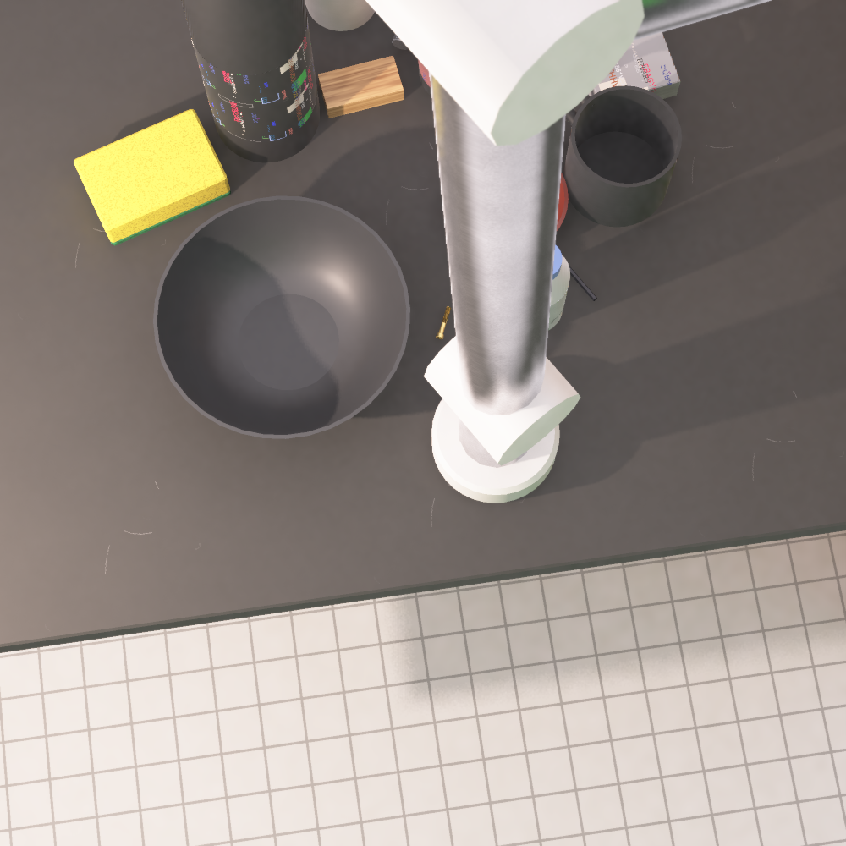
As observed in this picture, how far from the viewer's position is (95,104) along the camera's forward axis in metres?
1.430

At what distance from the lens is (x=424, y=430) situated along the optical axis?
135.2 cm

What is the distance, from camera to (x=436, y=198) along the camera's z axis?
1.406 metres

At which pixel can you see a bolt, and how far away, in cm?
(443, 324), 137.1 cm

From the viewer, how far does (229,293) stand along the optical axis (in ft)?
4.495

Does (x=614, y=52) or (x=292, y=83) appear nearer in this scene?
(x=614, y=52)

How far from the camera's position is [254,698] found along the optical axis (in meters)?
2.026

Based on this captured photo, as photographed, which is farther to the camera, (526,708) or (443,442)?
(526,708)

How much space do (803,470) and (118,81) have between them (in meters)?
0.647

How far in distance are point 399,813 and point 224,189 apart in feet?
2.913

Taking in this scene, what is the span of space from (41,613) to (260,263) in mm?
324

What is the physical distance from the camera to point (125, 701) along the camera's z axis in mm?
2026

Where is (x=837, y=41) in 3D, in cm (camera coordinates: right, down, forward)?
(34.9, -32.1, 144.2)

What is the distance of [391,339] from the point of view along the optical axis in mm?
1331

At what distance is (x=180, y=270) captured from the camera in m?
1.331

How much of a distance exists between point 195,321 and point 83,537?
0.625ft

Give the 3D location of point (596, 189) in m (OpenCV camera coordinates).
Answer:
(0.136, -0.183, 1.339)

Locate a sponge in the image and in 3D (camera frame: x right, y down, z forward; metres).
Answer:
(153, 177), at (-0.216, -0.197, 1.374)

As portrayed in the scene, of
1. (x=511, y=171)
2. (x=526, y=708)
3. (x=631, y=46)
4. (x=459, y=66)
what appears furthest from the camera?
(x=526, y=708)
